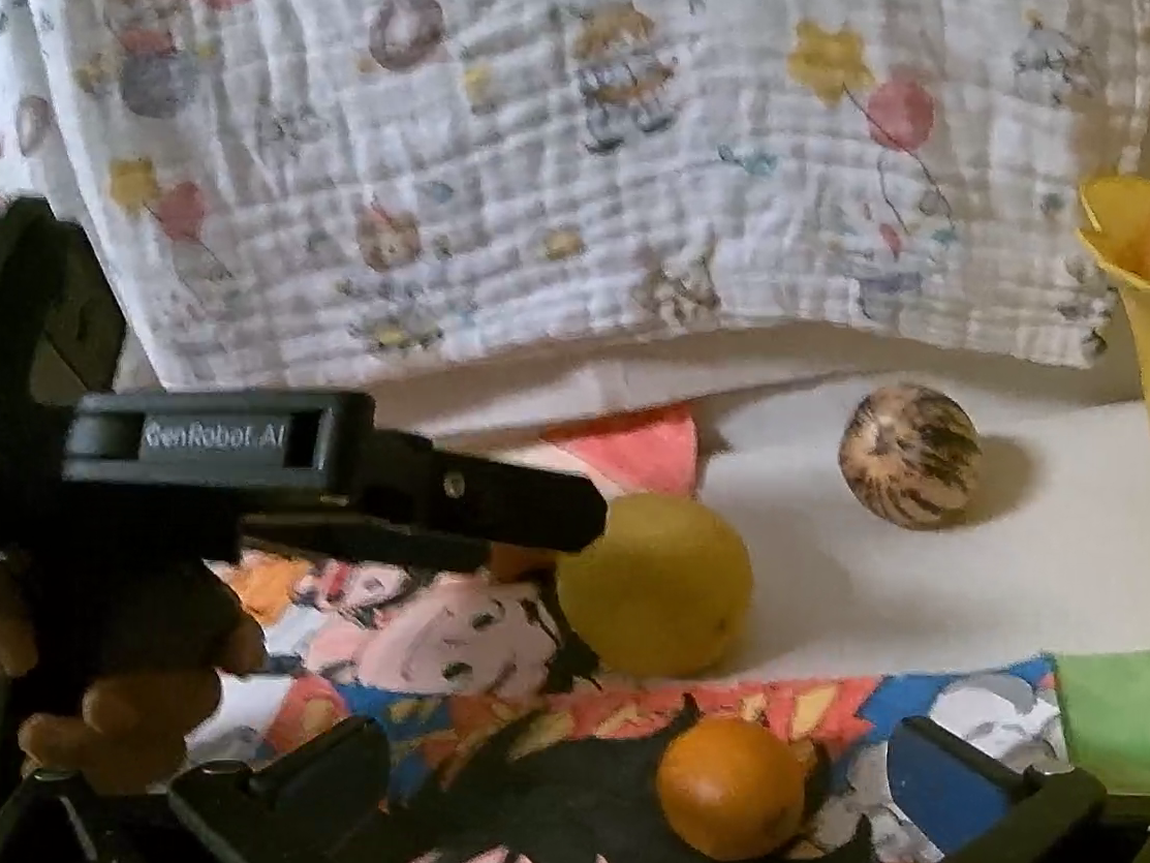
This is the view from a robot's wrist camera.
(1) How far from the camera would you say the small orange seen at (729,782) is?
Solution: The small orange seen at (729,782) sits about 6.5 inches away.
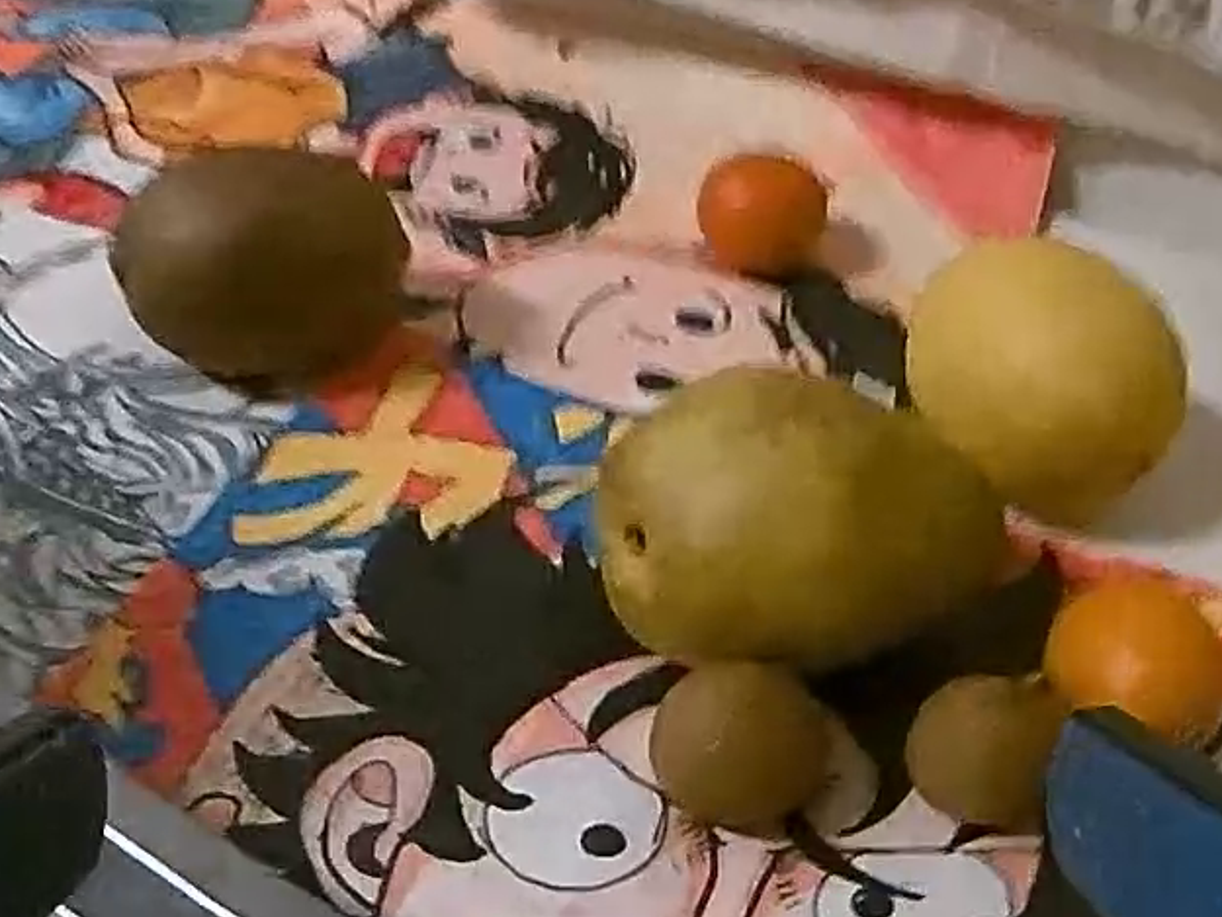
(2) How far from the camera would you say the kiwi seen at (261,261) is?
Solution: The kiwi seen at (261,261) sits about 11.8 inches away.
